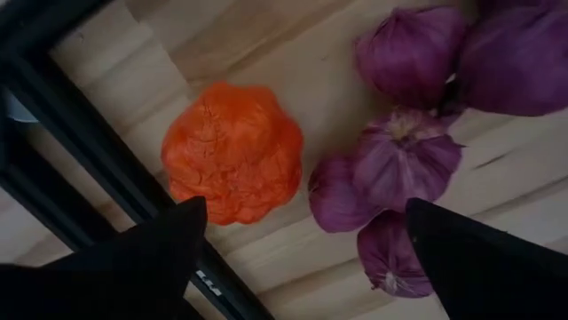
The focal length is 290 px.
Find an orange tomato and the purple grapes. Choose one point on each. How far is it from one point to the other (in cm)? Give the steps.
Orange tomato: pixel (232, 151), depth ≈ 13.1 cm
Purple grapes: pixel (417, 116), depth ≈ 13.8 cm
Difference across the image ≈ 8.9 cm
Depth difference = 13.8 − 13.1 = 0.7 cm
Total distance = √(difference across the image² + depth difference²) = √(8.9² + 0.7²) = 8.9 cm
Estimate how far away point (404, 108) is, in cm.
14.3
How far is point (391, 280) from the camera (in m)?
0.155
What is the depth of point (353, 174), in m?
0.151
